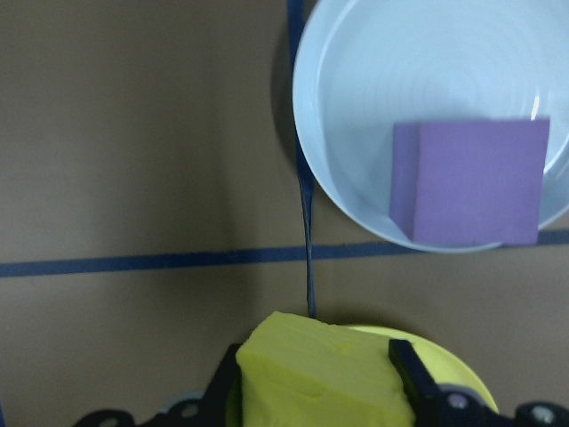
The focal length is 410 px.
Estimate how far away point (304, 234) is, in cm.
27.2
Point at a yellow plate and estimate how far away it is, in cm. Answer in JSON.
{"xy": [461, 373], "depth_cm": 27.1}
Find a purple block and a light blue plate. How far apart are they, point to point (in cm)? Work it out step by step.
Purple block: pixel (471, 182), depth: about 19.7 cm
Light blue plate: pixel (356, 90), depth: about 25.1 cm
Gap in the image plane: about 7.6 cm
Depth gap = 25.1 - 19.7 = 5.4 cm
Distance = sqrt(gap in the image plane^2 + depth gap^2) = sqrt(7.6^2 + 5.4^2) = 9.3 cm
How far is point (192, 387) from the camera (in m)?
0.296
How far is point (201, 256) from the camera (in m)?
0.279
